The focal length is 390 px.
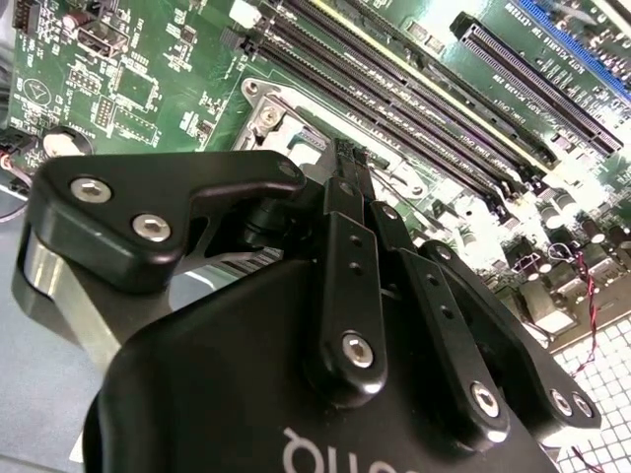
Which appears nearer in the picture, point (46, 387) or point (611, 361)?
point (46, 387)

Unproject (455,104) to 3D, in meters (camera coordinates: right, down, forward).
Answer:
(0.062, -0.057, 0.170)

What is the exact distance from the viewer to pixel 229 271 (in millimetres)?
247

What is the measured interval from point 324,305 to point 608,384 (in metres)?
0.20

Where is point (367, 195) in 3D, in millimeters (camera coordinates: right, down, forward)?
(19, -14, 140)

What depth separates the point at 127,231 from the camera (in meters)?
0.07

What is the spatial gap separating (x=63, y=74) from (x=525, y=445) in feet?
0.72

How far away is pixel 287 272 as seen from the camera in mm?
88

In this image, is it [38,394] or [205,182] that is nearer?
[205,182]

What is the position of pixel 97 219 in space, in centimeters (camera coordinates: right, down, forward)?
(-3.8, -0.3, 6.9)

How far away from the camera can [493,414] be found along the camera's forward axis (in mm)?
71

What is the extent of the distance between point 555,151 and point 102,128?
0.22 meters

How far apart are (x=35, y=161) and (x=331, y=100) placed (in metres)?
0.16

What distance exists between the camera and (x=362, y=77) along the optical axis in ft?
0.54

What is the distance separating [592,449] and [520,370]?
0.449ft

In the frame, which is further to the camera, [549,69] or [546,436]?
[549,69]

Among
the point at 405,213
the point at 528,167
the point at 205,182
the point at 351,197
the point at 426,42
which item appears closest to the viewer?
the point at 205,182

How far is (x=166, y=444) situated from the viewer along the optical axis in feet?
0.16

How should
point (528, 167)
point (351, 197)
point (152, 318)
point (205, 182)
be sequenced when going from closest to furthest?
1. point (152, 318)
2. point (205, 182)
3. point (351, 197)
4. point (528, 167)

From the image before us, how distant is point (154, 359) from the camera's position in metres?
0.06

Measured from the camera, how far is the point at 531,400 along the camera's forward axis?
90 mm

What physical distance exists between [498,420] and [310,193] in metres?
0.08

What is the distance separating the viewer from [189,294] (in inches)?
9.54
